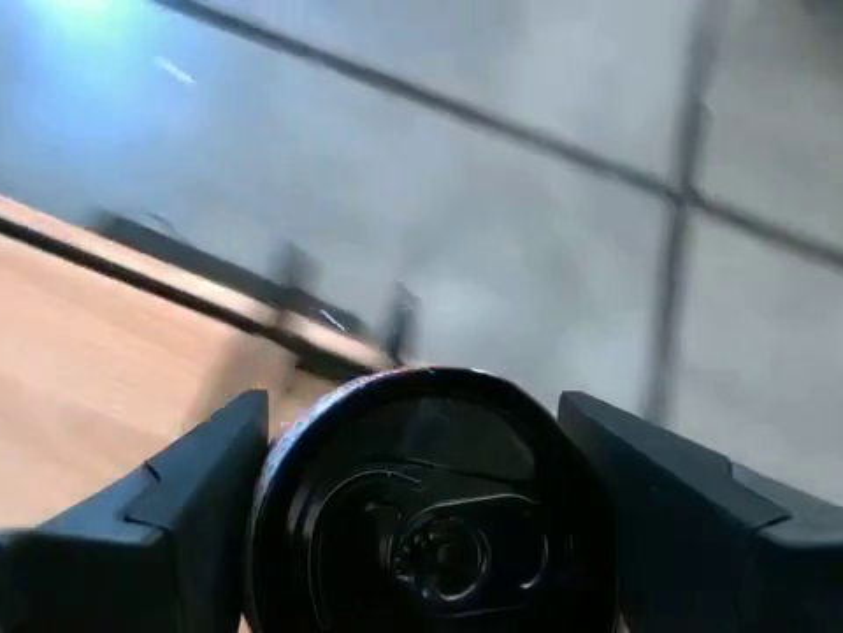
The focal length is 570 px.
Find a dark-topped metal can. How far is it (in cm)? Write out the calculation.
Position in the image: (431, 502)
Opposite edges: (255, 500), (606, 500)
Size in the image = 606 - 255 = 351 px
Physical size: about 5.3 cm
Distance from the camera = focal length * physical size / size in the image = 570 * 5.3 / 351 = 8.6 cm
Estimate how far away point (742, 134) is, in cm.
199.4
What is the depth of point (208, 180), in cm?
156.4
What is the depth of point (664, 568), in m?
0.074
